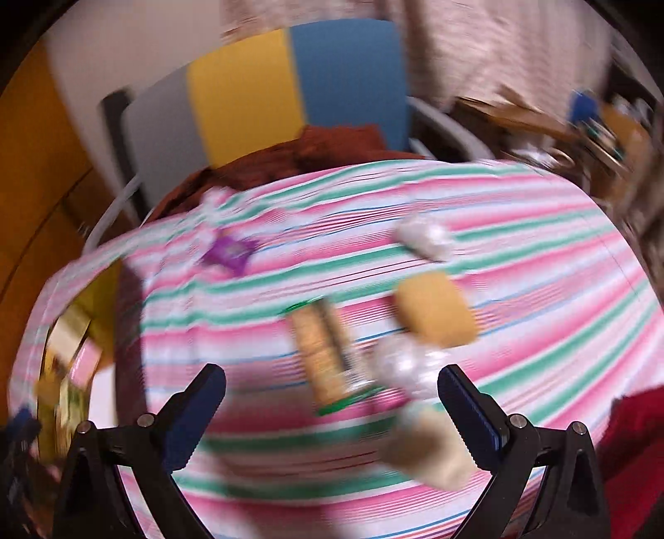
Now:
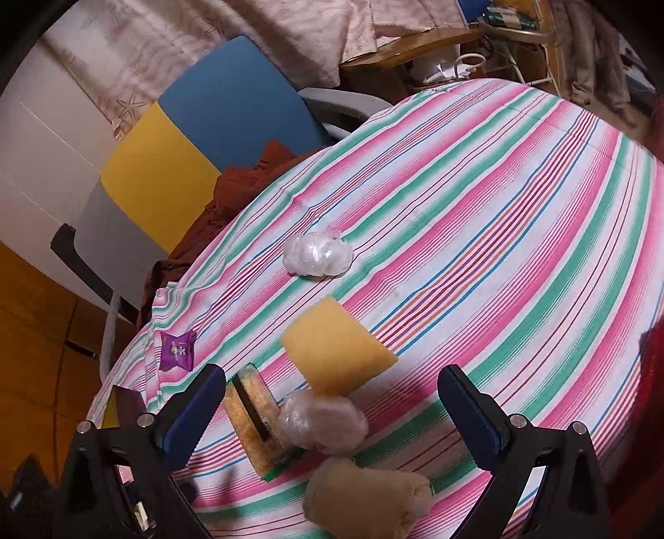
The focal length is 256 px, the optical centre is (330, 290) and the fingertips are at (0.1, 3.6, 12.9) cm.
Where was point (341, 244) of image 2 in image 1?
[451, 240]
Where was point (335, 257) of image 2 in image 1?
[446, 247]
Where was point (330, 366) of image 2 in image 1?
[441, 323]
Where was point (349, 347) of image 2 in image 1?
[459, 314]
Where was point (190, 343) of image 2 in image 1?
[252, 251]
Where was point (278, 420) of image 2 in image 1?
[370, 355]
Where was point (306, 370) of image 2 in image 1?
[417, 320]
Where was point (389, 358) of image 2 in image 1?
[473, 337]
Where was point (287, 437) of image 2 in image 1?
[380, 373]
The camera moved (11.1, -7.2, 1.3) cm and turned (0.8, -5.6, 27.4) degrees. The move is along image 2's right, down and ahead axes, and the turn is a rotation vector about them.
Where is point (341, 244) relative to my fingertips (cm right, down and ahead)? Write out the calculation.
In image 1: (451, 240)
Lens distortion: too large to triangulate
Depth by eye: about 23.1 cm
Right of the camera = (x - centre x) * depth / focal length = (341 - 330) * 23.1 / 256 = 1.0 cm
Down from the camera = (y - centre y) * depth / focal length = (244 - 290) * 23.1 / 256 = -4.2 cm
Offset = (right, down, depth) - fingertips = (1.0, -4.2, 23.1) - (0.1, 3.6, 12.9) = (0.9, -7.8, 10.2) cm
Between the fingers? no
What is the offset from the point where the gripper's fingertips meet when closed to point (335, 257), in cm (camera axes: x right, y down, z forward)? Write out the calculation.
In image 1: (446, 247)
Lens distortion: too large to triangulate
Depth by eye: about 23.0 cm
Right of the camera = (x - centre x) * depth / focal length = (335 - 330) * 23.0 / 256 = 0.4 cm
Down from the camera = (y - centre y) * depth / focal length = (257 - 290) * 23.0 / 256 = -3.0 cm
Offset = (right, down, depth) - fingertips = (0.4, -3.0, 23.0) - (0.1, 3.6, 12.9) = (0.3, -6.6, 10.1) cm
Between the fingers? no
